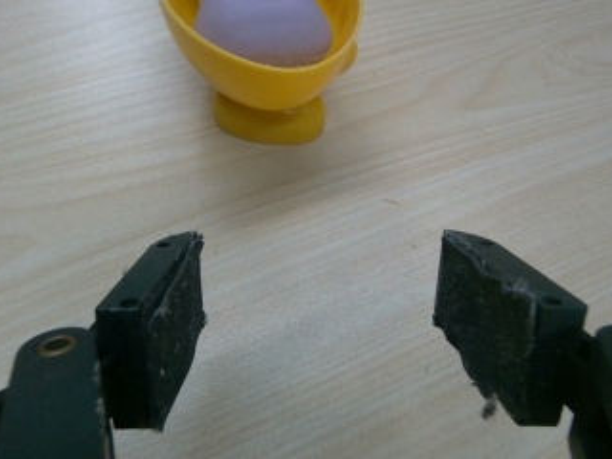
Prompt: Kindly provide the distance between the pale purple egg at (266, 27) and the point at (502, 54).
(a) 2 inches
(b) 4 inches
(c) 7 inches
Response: c

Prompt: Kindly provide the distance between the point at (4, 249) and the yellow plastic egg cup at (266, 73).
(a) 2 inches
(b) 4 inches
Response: b

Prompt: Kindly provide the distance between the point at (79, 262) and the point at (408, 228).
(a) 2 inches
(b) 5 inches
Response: b

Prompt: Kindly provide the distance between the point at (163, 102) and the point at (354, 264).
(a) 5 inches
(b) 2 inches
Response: a

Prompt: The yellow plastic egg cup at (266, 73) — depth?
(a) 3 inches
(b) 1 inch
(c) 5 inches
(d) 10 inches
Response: c

